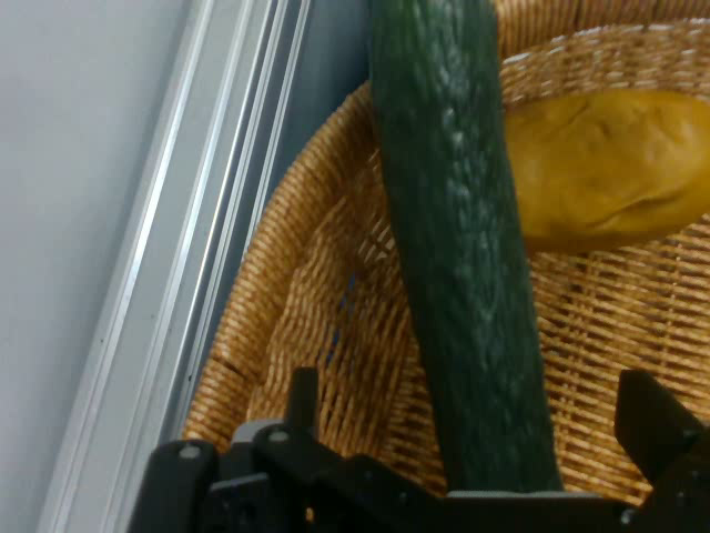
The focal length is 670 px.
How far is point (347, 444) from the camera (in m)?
0.244
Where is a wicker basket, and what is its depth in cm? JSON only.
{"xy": [318, 299], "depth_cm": 23.6}
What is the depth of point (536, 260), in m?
0.258
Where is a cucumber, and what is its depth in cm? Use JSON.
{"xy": [437, 102], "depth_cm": 18.4}
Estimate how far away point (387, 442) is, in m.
0.250
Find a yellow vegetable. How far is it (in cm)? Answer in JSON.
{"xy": [612, 166], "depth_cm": 21.3}
